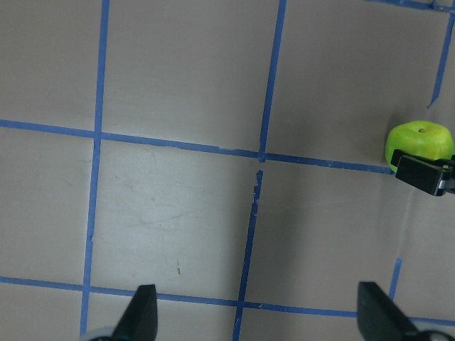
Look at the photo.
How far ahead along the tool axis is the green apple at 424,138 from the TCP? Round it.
The green apple at 424,138: 27 centimeters.
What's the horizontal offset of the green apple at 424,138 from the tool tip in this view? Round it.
From here, 24 centimeters to the right.
